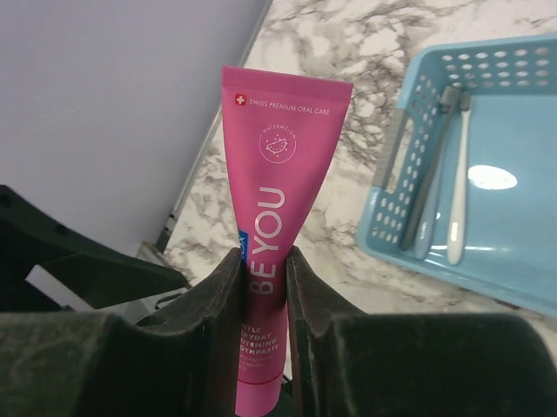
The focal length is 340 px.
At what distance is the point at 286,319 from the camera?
0.141 meters

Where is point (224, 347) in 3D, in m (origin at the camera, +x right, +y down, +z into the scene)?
(-0.016, 0.039, 0.097)

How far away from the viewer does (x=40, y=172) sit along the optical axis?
0.539 m

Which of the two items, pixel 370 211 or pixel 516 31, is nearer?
pixel 370 211

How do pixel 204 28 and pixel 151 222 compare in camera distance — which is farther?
pixel 151 222

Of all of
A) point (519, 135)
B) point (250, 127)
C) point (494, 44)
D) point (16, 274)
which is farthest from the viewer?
point (519, 135)

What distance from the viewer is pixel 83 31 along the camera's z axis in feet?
1.666

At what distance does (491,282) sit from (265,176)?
0.294 meters

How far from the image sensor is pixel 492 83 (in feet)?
1.112

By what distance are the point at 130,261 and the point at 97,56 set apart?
0.467 m

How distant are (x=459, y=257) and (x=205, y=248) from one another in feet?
1.305

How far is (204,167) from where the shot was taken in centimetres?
64.2

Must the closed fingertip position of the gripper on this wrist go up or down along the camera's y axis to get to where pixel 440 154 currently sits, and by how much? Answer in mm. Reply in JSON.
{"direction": "up", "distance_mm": 81}

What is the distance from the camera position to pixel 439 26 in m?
0.412

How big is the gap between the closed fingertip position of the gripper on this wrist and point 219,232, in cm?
43.8

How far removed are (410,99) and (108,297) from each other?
12.12 inches

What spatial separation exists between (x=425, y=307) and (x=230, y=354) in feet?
0.974

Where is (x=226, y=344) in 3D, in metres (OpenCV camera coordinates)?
(-0.016, 0.039, 0.100)

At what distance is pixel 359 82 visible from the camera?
0.468m

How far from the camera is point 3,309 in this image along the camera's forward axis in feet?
0.610

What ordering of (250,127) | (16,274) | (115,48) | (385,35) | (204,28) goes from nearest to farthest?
(250,127), (16,274), (385,35), (115,48), (204,28)

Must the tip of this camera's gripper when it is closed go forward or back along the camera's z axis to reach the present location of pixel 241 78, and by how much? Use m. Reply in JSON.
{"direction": "back", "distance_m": 0.033}

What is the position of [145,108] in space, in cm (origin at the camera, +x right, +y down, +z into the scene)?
(-24.4, -18.6, 61.1)

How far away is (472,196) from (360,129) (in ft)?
0.545

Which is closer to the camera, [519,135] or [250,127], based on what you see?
[250,127]

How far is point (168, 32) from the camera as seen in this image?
58.7 cm

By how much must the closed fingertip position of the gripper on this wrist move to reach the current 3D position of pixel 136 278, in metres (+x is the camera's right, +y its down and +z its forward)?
(-0.086, 0.023, 0.066)
